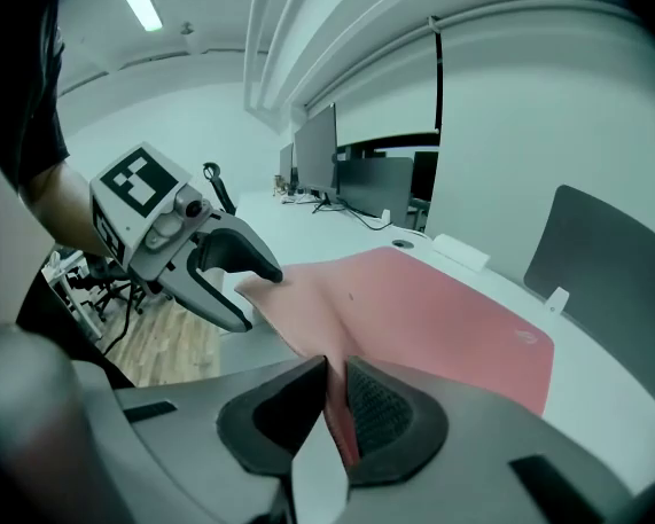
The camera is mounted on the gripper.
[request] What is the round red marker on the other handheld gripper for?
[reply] The marker is square and black and white, not round and red.
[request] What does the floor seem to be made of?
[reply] It seems to be wood or a wood-look material.
[request] Between pixel (x=435, y=130) and pixel (x=434, y=356), which is nearer the lens? Answer in a sentence.
[reply] Of the two, pixel (x=434, y=356) and pixel (x=435, y=130), the one nearest the camera is pixel (x=434, y=356).
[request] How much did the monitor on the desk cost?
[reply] The photo doesn't show the monitor's price, so I can't tell.
[request] ok so pixel (x=179, y=245) and the mat at (x=427, y=313), which one is further away from the camera in this shot
Answer in a sentence.
[reply] Looking at pixel (x=179, y=245) and the mat at (x=427, y=313), the one further back is the mat at (x=427, y=313).
[request] What's farther from the viewpoint: pixel (x=280, y=253) or pixel (x=250, y=295)? Answer in a sentence.
[reply] Of pixel (x=280, y=253) and pixel (x=250, y=295), the more remote from the camera is pixel (x=280, y=253).
[request] How far would I have to move to get from pixel (x=435, y=130) to the mat at (x=427, y=313) in a straight line? Answer in a sentence.
[reply] A straight line from pixel (x=435, y=130) to the mat at (x=427, y=313) would be 0.846m long.
